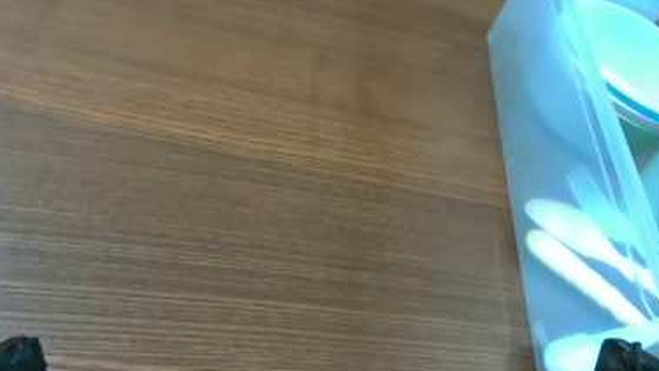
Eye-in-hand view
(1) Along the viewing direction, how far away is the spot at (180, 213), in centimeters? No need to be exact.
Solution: Roughly 28 cm.
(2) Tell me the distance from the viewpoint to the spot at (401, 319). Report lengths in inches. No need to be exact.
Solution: Close to 11 in.
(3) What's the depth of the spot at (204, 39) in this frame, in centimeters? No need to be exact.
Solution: The spot at (204, 39) sits about 35 cm away.
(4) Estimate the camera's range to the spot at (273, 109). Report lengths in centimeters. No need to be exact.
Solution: Maybe 34 cm.
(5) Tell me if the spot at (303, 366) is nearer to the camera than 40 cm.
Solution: yes
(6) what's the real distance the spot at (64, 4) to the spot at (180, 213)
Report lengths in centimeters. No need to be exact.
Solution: Approximately 16 cm.
